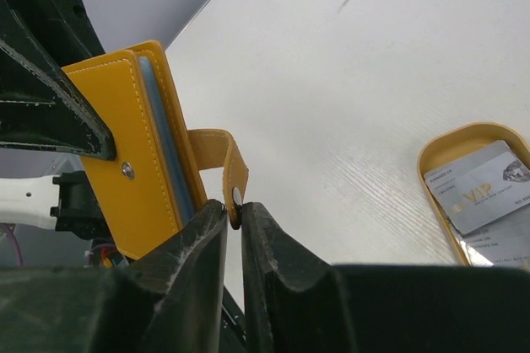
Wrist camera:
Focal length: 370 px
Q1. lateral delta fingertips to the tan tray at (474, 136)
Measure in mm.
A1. Right: 258 mm.

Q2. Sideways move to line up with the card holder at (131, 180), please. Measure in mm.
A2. Left: 48 mm.

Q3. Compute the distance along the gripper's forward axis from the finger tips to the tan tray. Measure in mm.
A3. ~191 mm.

